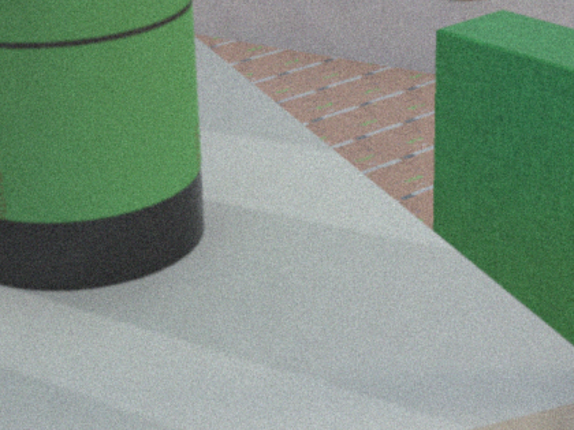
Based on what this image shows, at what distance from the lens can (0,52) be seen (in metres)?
0.262

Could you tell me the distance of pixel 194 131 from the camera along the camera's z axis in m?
0.291

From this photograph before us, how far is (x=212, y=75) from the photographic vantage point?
0.396 m

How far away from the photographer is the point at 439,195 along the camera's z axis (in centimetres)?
254.1

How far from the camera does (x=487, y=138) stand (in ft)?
7.894

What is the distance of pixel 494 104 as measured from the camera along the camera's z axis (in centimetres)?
237.0

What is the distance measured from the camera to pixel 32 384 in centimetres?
25.0

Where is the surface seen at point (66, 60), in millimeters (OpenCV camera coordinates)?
(-40, -28, 262)

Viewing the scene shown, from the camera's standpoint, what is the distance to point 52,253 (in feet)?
0.912

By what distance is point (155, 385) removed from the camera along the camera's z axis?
0.249 metres
